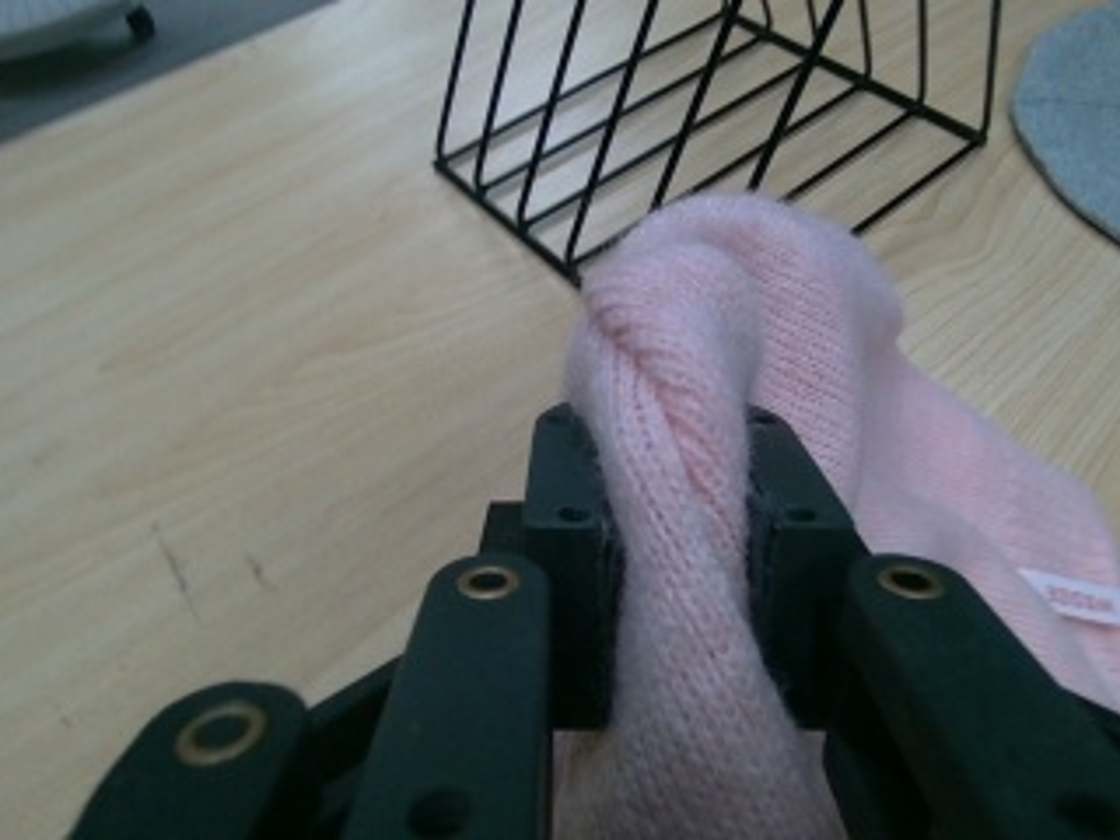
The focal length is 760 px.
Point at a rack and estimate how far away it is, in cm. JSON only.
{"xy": [656, 96], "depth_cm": 36.6}
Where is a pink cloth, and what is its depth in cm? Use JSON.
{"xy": [743, 313], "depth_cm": 12.0}
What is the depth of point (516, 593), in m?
0.071
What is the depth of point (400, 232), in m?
0.323
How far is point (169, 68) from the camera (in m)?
1.500
